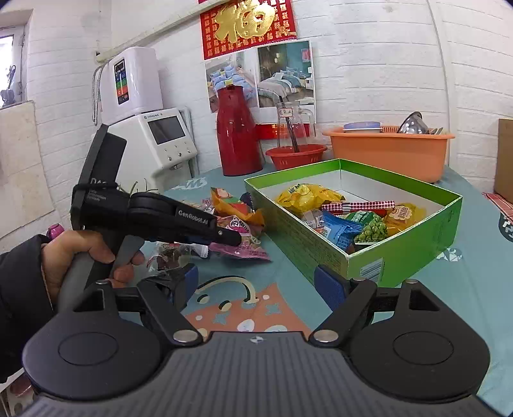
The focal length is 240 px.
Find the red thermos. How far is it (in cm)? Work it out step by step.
Position in the image: (239, 135)
Endpoints: (216, 133), (255, 127)
Size in the image = √((255 − 216)² + (133 − 127)²) = 39 px
Actual size ≈ 12.6 cm
Depth = focal length × actual size ÷ size in the image = 240 × 12.6 ÷ 39 = 77.5 cm
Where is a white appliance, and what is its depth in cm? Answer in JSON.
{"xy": [160, 141], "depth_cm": 77.9}
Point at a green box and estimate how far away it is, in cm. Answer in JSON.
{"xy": [417, 237], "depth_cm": 19.4}
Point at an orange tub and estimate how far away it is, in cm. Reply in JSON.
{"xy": [388, 151], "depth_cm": 44.4}
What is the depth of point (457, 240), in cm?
24.8
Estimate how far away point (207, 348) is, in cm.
5.0
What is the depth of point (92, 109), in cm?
90.6
